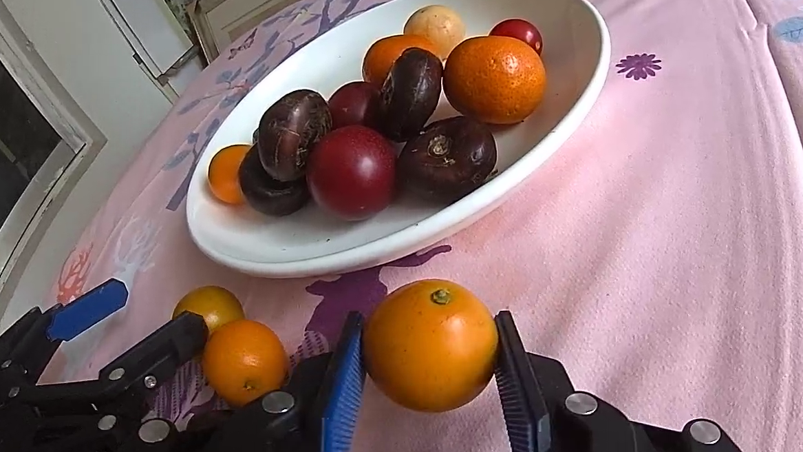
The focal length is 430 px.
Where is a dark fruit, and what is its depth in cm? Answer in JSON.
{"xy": [296, 120], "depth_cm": 17.0}
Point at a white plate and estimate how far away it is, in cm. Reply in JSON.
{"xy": [308, 242], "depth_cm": 19.4}
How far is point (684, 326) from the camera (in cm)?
11.3
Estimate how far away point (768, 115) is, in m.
0.142
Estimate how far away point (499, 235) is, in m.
0.167
